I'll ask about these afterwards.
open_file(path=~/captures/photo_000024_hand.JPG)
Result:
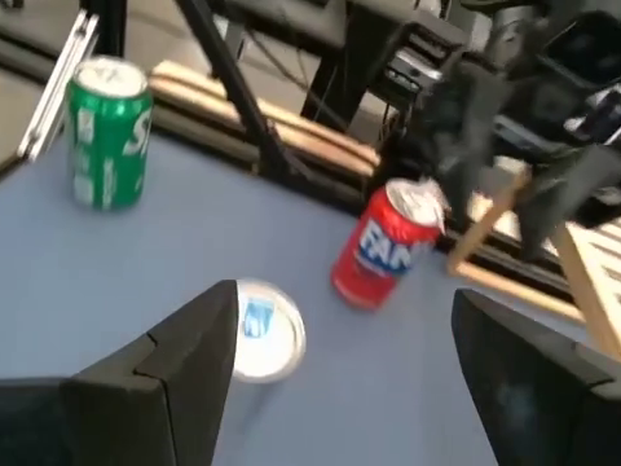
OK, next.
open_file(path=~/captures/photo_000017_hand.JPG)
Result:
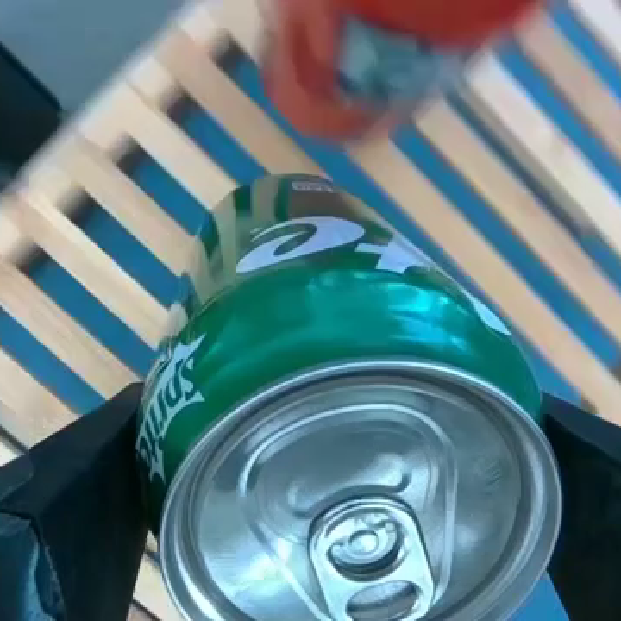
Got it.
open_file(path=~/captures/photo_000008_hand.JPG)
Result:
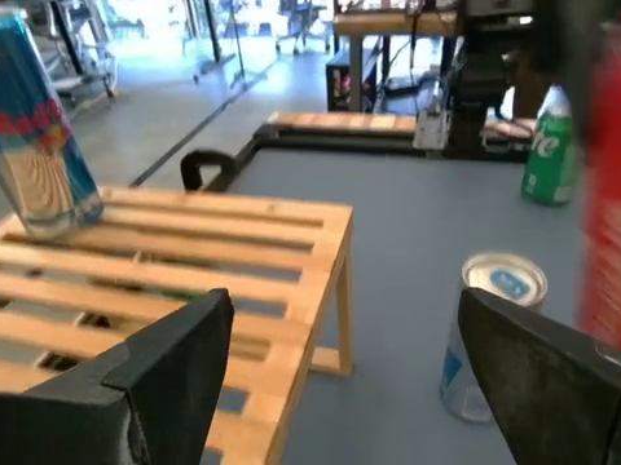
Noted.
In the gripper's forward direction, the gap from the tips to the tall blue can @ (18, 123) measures 16 cm.
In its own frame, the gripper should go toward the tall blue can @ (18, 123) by 18 cm to the left and 4 cm up.
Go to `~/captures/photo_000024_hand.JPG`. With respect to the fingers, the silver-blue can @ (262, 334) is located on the left.
